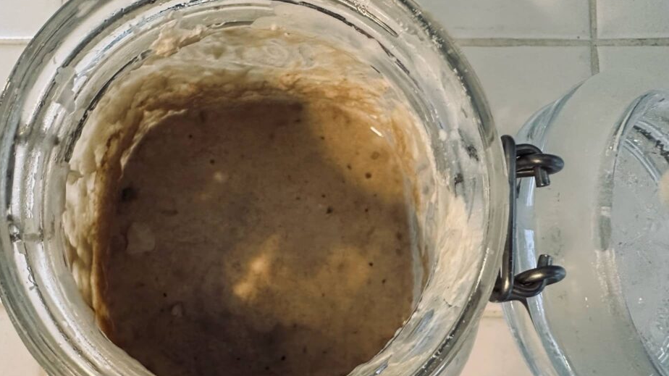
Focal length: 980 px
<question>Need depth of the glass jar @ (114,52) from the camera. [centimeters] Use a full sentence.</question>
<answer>From the viewpoint of this photo, the glass jar @ (114,52) is 21.6 centimeters away.</answer>
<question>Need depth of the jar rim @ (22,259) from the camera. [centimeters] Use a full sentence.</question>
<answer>From the viewpoint of this photo, the jar rim @ (22,259) is 20.2 centimeters away.</answer>
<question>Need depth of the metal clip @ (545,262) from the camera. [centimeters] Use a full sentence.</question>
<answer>From the viewpoint of this photo, the metal clip @ (545,262) is 20.7 centimeters away.</answer>
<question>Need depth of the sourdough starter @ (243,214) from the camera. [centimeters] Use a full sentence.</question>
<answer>From the viewpoint of this photo, the sourdough starter @ (243,214) is 23.4 centimeters away.</answer>
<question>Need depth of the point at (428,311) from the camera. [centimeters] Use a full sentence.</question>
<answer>From the viewpoint of this photo, the point at (428,311) is 20.3 centimeters away.</answer>
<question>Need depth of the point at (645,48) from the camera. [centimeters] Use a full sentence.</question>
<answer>From the viewpoint of this photo, the point at (645,48) is 26.2 centimeters away.</answer>
